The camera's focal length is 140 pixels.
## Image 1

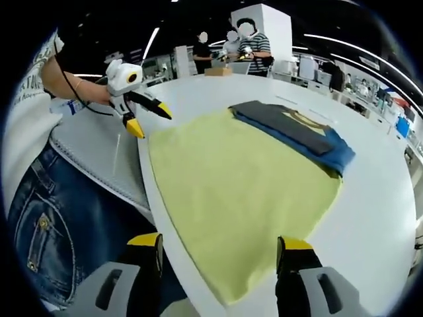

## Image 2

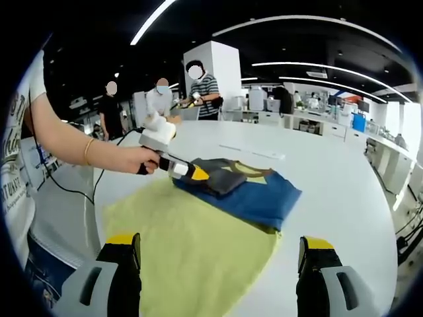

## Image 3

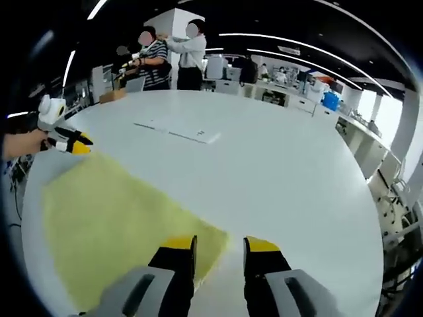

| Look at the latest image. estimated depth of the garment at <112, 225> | 13 cm |
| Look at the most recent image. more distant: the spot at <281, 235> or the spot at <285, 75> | the spot at <285, 75> |
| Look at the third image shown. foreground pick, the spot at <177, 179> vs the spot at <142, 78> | the spot at <177, 179> |
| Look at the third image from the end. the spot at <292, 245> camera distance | 8 cm |
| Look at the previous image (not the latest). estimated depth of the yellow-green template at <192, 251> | 20 cm |
